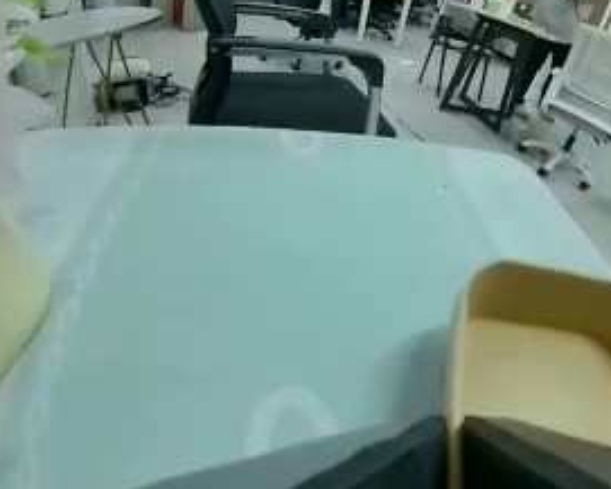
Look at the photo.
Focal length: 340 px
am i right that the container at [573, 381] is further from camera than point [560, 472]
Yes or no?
yes
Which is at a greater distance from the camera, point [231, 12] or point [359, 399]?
I think point [231, 12].
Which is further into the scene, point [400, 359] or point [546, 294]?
The more distant is point [400, 359].
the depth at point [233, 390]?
Maybe 157 millimeters.
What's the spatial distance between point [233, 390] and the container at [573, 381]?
It's about 159 millimeters.
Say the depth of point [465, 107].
About 2190 millimeters.
